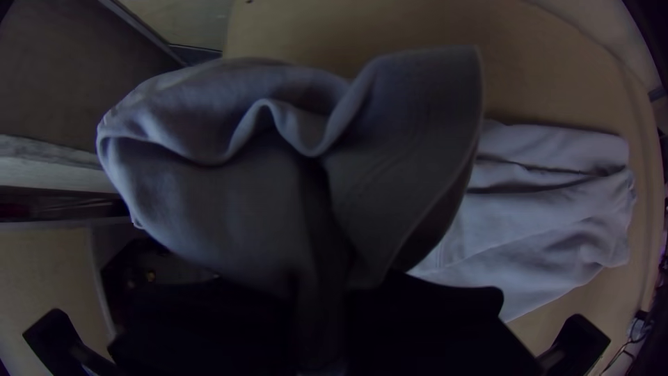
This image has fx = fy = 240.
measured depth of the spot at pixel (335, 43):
20.9 cm
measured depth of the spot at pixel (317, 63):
21.1 cm
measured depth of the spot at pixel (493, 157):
17.8 cm
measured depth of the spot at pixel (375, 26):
20.3 cm
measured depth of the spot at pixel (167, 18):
24.6 cm
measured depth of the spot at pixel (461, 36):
18.6 cm
